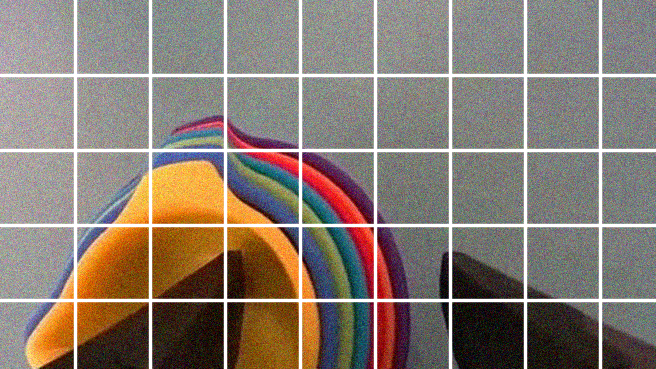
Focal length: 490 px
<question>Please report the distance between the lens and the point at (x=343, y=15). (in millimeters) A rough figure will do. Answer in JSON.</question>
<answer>{"value_mm": 193}</answer>
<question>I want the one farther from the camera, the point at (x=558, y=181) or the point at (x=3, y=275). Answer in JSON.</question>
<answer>{"value": "point at (x=3, y=275)"}</answer>
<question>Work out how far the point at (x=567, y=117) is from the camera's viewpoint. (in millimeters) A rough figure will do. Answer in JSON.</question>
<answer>{"value_mm": 157}</answer>
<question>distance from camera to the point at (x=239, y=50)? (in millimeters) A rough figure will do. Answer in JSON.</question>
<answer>{"value_mm": 198}</answer>
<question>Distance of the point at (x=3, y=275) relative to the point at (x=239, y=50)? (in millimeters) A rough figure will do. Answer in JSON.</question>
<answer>{"value_mm": 127}</answer>
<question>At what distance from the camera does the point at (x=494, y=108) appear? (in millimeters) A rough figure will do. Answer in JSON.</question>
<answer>{"value_mm": 164}</answer>
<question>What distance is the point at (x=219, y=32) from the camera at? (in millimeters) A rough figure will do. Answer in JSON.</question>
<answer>{"value_mm": 204}</answer>
